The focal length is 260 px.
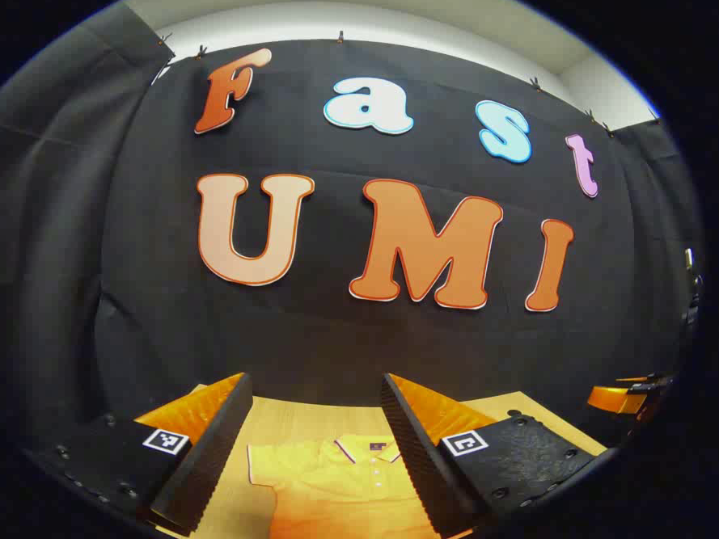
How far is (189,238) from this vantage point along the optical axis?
58.7 cm

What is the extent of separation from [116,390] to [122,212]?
2.016ft

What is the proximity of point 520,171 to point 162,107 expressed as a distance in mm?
1077

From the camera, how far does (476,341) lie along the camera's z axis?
26.36 inches

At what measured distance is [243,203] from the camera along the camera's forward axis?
0.573 meters

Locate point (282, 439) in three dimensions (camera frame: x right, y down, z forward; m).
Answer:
(-0.161, 0.463, 0.472)

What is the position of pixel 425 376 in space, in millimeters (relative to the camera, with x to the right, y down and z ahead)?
(203, 353, 684)

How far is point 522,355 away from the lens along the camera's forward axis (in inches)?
27.50

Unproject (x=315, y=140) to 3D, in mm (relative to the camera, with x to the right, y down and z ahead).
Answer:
(-98, -363, 558)

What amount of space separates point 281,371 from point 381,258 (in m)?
0.438

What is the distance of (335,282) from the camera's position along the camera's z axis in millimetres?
613

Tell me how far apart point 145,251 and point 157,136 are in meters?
0.392

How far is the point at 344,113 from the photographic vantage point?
1.805ft

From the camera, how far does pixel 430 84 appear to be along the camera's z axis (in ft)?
1.779

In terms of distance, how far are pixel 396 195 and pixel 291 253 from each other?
0.294 m

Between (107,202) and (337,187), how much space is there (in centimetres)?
63.3

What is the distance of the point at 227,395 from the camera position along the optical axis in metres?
0.108

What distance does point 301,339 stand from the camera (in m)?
0.635
